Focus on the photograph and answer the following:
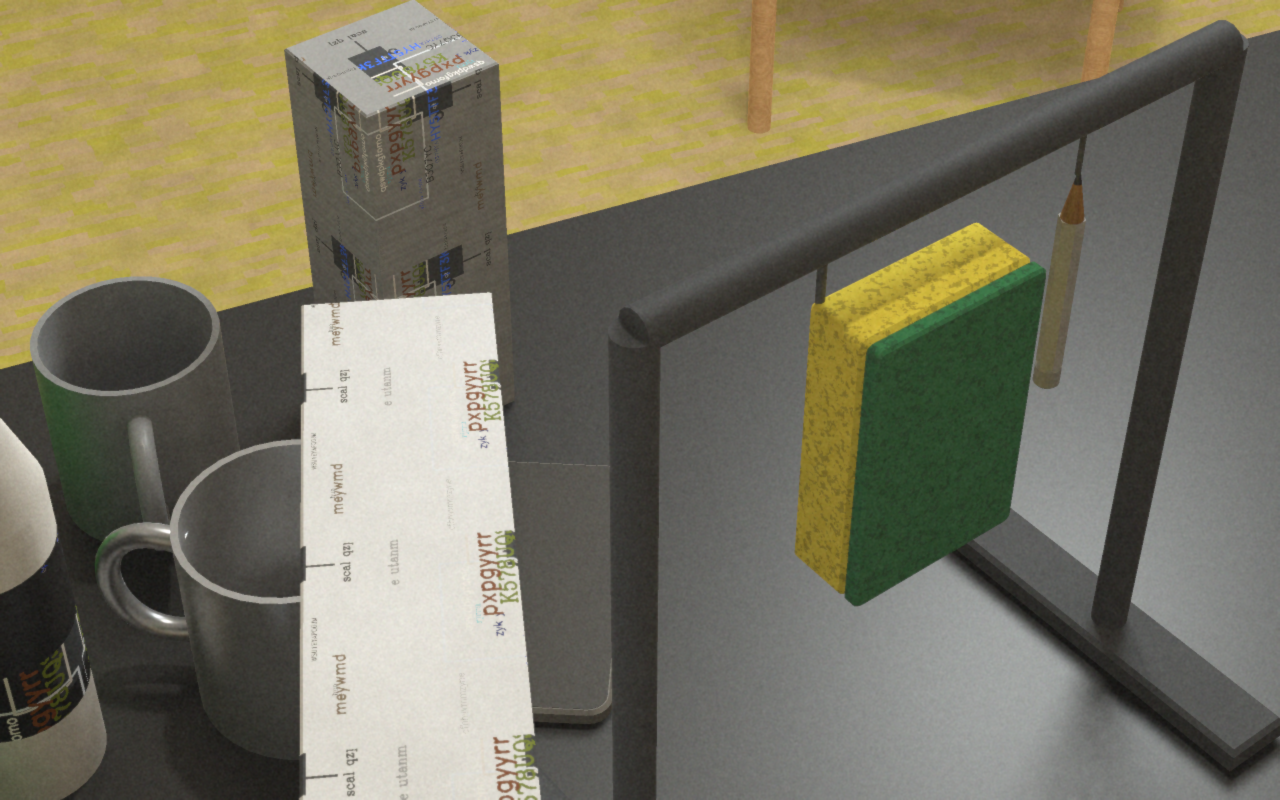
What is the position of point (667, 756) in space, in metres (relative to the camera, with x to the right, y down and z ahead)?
(0.011, 0.139, 0.876)

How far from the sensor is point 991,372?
0.695 m

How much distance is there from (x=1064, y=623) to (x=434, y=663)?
0.444 meters

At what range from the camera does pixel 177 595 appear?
37.05 inches

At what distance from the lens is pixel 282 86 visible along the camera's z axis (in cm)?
273.9

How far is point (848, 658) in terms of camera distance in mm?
915

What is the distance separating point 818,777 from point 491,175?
0.935 ft

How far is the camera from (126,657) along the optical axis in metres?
0.915

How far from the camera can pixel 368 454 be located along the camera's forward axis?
0.589 meters

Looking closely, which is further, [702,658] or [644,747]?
[702,658]

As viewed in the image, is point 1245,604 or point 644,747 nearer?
point 644,747

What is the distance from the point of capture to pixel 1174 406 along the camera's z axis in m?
1.032

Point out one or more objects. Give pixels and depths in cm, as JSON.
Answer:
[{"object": "mug", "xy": [138, 425], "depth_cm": 90.6}, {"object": "box", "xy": [402, 165], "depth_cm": 90.9}]

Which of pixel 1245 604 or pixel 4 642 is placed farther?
pixel 1245 604

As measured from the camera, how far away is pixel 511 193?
8.444ft

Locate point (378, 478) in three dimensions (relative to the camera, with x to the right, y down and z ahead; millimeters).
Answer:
(-68, 20, 582)

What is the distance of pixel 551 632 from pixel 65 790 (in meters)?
0.200

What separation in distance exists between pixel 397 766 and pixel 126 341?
512 mm
